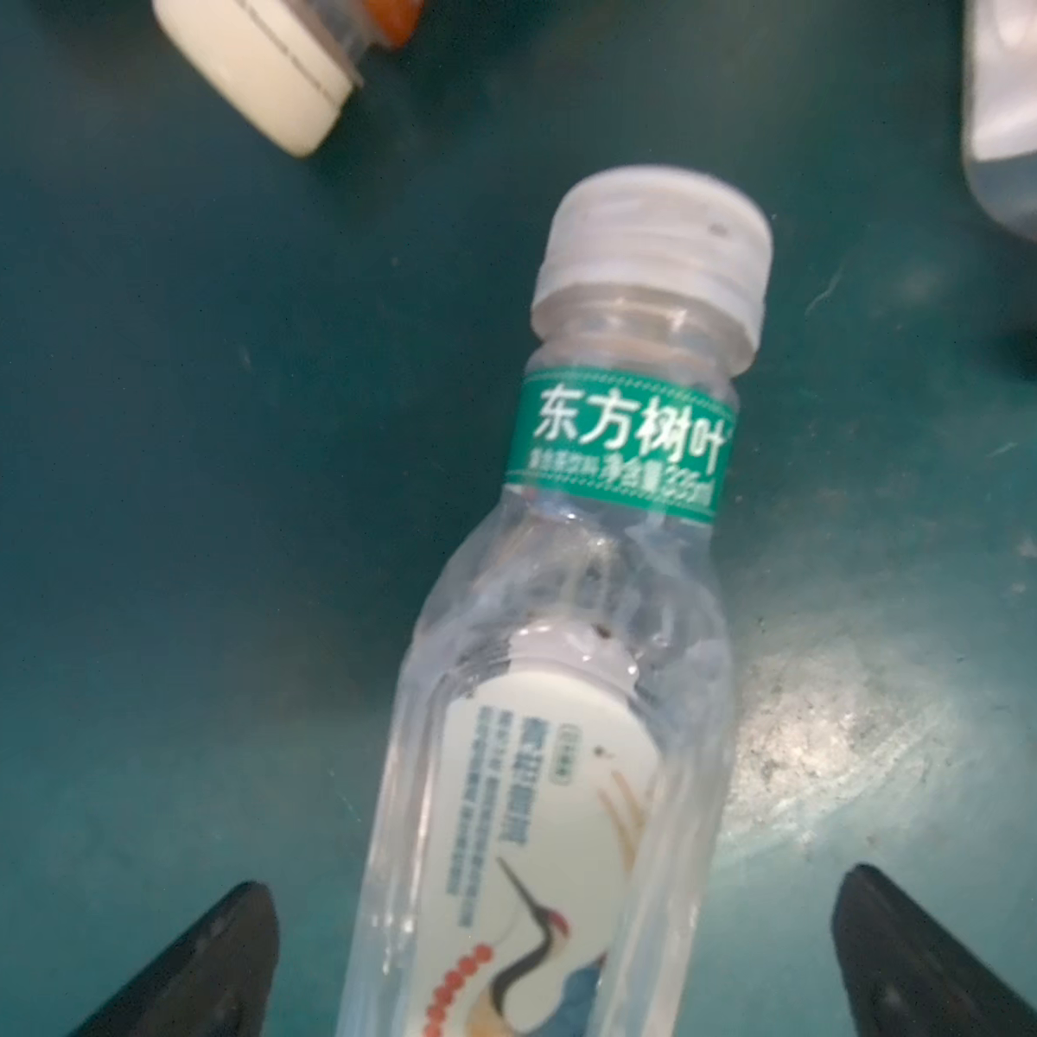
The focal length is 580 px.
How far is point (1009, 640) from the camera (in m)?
0.137
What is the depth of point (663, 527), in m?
0.089
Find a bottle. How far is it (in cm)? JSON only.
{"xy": [558, 768], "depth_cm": 8.0}
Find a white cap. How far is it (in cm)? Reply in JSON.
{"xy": [662, 228], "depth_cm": 8.9}
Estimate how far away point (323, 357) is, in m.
0.136
